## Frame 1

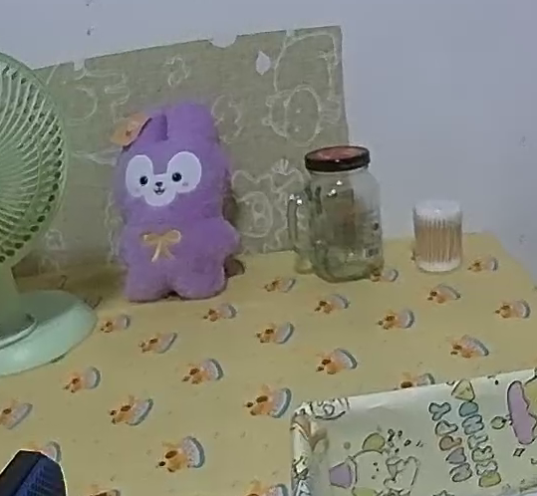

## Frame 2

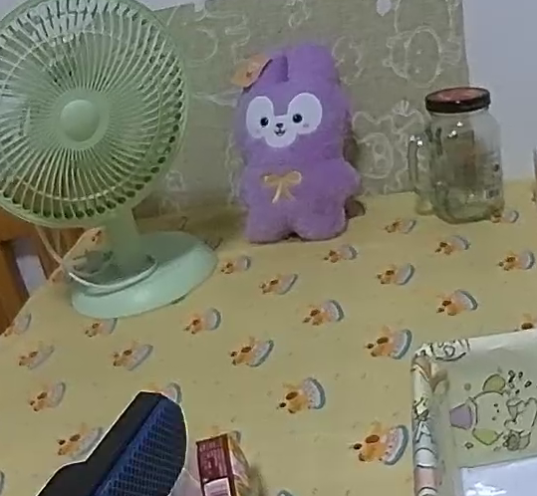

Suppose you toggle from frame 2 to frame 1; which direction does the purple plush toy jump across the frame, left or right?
left

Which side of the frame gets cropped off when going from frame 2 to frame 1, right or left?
left

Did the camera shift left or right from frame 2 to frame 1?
right

